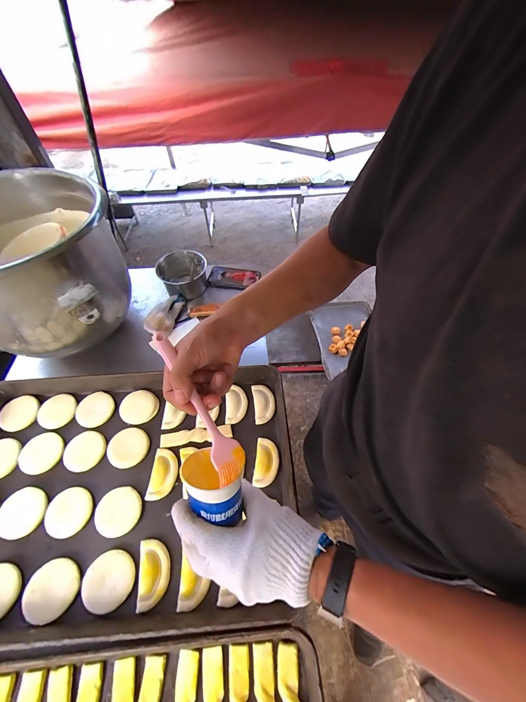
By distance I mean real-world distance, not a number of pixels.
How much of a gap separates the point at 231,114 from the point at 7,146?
0.754m

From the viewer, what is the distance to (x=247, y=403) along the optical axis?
578mm

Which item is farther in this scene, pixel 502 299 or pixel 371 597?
pixel 371 597

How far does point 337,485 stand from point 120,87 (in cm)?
138.3

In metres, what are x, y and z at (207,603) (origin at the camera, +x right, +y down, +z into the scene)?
(-0.081, 0.364, 0.405)

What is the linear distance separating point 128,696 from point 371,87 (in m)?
1.735

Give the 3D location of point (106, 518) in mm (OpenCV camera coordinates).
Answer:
(-254, 271, 455)

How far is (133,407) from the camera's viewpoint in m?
0.565

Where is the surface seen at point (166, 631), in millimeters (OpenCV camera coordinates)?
(-123, 360, 359)

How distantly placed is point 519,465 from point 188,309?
682 mm

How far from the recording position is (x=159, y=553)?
0.432 m

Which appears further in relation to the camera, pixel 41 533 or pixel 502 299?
pixel 41 533

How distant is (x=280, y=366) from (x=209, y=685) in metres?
1.198

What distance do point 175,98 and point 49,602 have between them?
135.8 cm

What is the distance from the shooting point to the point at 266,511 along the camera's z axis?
0.308m

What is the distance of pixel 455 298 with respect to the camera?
0.182 meters

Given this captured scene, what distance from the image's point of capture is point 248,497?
333mm

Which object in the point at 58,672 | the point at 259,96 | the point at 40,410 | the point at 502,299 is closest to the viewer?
the point at 502,299

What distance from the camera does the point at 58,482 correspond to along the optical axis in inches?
19.40

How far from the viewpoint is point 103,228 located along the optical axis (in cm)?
55.2

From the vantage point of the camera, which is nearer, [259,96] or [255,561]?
[255,561]

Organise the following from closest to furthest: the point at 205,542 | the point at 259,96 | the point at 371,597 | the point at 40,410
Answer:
the point at 371,597 → the point at 205,542 → the point at 40,410 → the point at 259,96

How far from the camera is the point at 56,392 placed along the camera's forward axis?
581 mm
